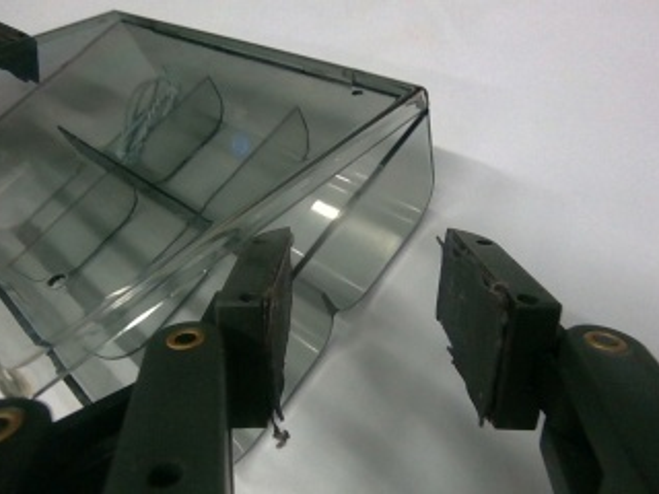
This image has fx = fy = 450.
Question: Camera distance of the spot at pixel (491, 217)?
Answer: About 6.3 in

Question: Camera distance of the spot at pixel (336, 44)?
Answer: About 9.5 in

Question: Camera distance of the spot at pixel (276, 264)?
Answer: About 3.4 in

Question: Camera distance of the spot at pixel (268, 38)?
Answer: About 10.3 in

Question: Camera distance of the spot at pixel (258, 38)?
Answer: About 10.5 in

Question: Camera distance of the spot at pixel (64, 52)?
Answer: About 8.4 in

